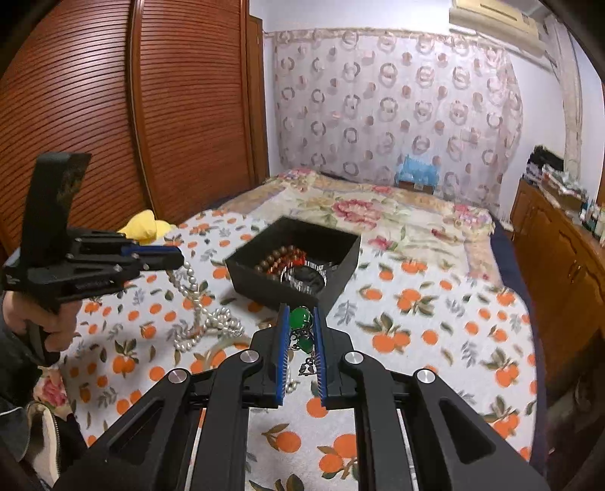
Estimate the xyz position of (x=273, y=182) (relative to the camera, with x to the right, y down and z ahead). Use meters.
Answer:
(-0.168, -0.444, 1.380)

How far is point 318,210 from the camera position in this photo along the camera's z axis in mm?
1137

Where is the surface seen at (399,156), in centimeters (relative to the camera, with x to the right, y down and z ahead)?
(85.9, -86.1, 178.2)

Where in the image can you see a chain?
(303, 329)

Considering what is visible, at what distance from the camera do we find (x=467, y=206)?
3.742 ft

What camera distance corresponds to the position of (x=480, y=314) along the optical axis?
239 mm

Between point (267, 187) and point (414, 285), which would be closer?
point (414, 285)

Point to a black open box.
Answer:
(340, 281)

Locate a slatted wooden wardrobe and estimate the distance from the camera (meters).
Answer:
[151, 113], 0.671 meters

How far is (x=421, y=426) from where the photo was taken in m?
0.05

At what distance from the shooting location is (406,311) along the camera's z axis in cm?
26.3

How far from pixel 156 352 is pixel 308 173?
1.43 m

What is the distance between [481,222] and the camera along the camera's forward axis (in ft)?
3.28

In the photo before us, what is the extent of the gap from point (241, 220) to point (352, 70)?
1.93 meters

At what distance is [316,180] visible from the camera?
4.670 feet

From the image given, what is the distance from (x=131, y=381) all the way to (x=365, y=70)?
2.26 meters

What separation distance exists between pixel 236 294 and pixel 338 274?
0.14 meters

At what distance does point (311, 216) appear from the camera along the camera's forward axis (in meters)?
1.07

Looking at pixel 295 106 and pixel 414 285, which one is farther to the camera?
pixel 295 106

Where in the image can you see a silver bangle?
(304,277)

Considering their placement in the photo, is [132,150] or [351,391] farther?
[132,150]
